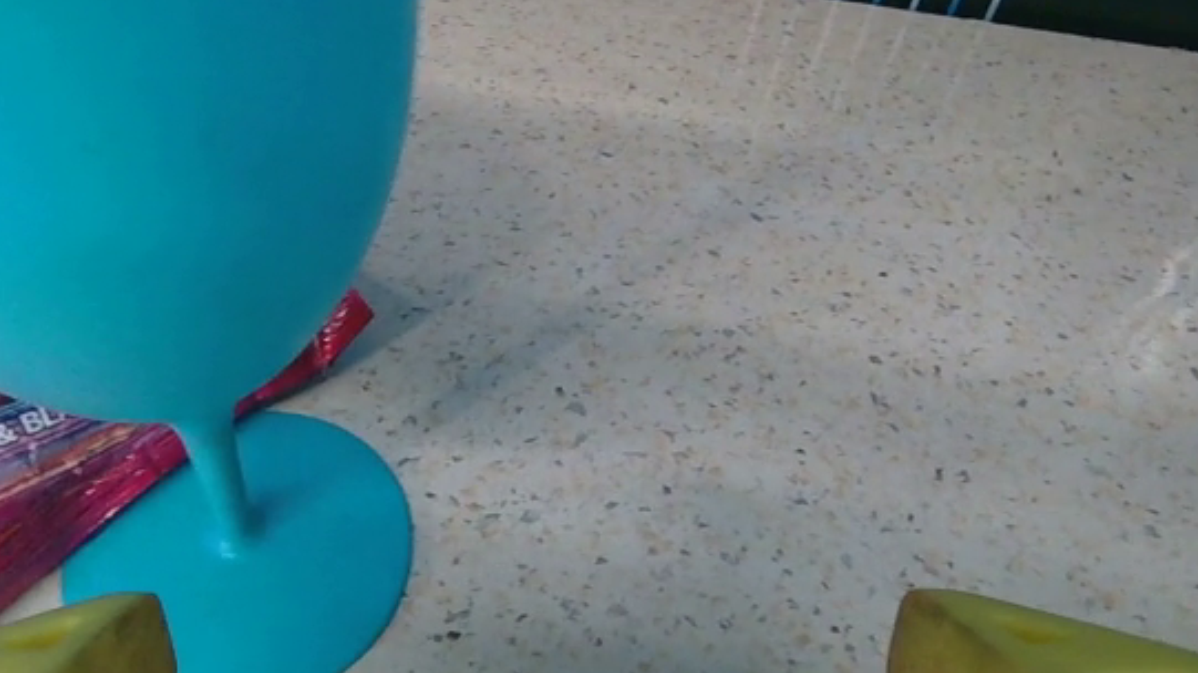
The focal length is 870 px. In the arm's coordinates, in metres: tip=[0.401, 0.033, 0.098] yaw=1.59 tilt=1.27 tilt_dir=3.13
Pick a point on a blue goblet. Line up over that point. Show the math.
Blue goblet: at (111, 3)
Spot straight below the gripper: below the image
Offset right in the image ~ -0.037 m
Offset up in the image ~ 0.020 m
Image right, in the arm's axes = (cos(yaw), sin(yaw)) = (cos(1.59), sin(1.59)) = (-0.019, 1.000)
Image up, in the arm's axes = (-sin(yaw), cos(yaw)) = (-1.000, -0.019)
Move = offset right * image right + offset up * image up = -0.037 * (-0.019, 1.000) + 0.020 * (-1.000, -0.019) = (-0.019, -0.037) m
Target = tip + move = (0.401, 0.033) + (-0.019, -0.037) = (0.382, -0.004) m
Length of the move = sqrt((-0.019)**2 + (-0.037)**2) = 0.042 m
Lined up to begin with (within 0.02 m)? 0.042 >= 0.02, so no
